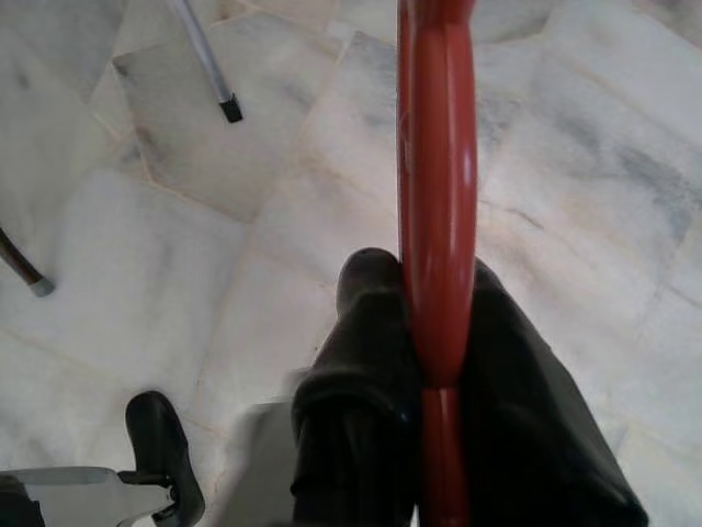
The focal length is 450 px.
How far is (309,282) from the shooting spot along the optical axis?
0.63 meters

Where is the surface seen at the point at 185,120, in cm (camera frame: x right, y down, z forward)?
(-24.9, -21.0, 66.3)

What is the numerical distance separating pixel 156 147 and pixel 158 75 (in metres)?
0.12

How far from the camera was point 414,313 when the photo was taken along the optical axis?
0.199 feet

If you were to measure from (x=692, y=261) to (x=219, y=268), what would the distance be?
0.67 metres

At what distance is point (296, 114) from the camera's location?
65.6cm

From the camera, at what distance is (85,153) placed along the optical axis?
2.192 feet

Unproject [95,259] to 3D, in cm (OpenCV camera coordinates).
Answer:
(-37.5, 0.0, 64.7)

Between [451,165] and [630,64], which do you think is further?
[630,64]

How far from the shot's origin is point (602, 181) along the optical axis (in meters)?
0.63

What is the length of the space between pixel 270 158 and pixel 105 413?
17.04 inches

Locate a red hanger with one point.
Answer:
(440, 166)

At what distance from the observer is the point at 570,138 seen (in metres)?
0.64

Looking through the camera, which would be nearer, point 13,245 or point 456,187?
point 456,187

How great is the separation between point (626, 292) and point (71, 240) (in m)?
0.80

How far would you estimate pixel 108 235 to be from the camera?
65.0 cm

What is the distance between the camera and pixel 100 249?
25.53 inches
